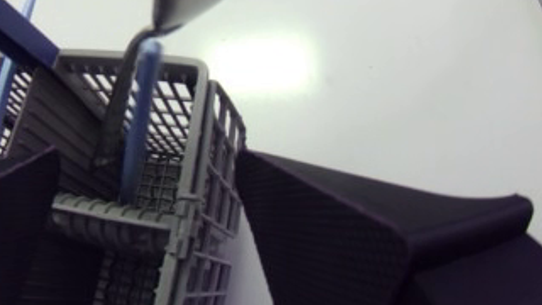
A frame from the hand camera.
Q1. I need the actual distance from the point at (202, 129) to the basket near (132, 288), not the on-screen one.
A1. ~13.3 centimeters

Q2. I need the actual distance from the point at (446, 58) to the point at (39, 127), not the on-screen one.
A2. ~26.6 centimeters

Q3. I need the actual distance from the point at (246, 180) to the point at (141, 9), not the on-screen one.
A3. ~24.4 centimeters

